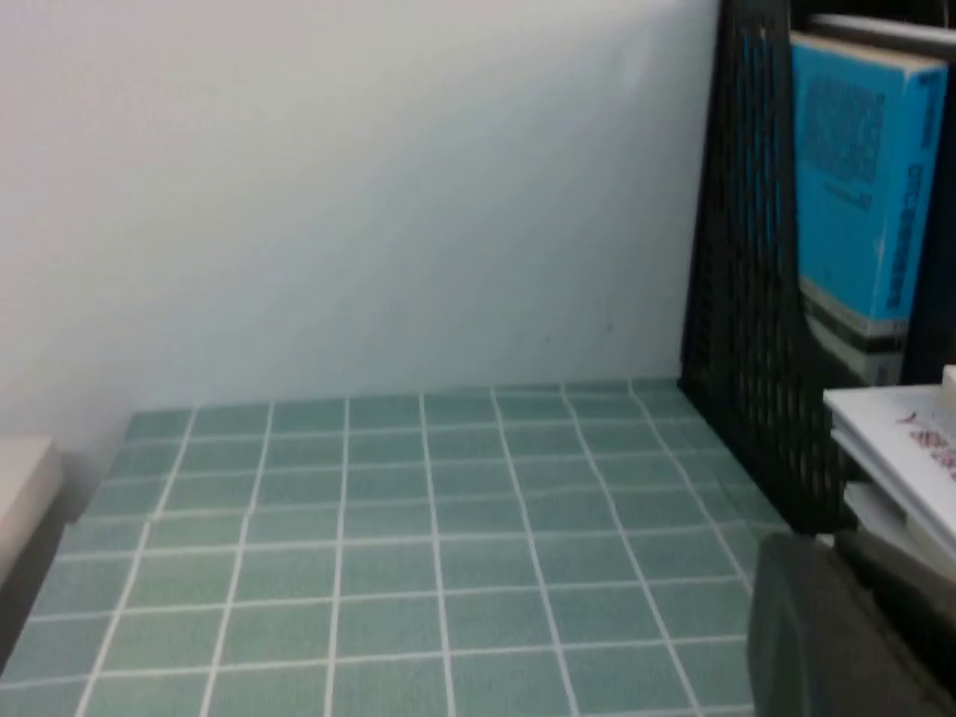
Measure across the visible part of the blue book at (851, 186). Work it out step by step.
Real size ≈ 13.7 cm
Endpoints: (828, 350), (871, 48)
Size in the image = sqrt((871 - 828)^2 + (350 - 48)^2) = 305 px
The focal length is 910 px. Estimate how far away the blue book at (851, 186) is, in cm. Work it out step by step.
Depth = focal length * real size / size in the image = 910 * 13.7 / 305 = 40.9 cm
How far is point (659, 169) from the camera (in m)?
0.599
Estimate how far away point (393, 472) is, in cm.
54.6
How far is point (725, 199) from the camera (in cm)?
55.4
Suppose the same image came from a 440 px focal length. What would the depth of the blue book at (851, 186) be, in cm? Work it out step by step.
Depth = focal length * real size / size in the image = 440 * 13.7 / 305 = 19.8 cm
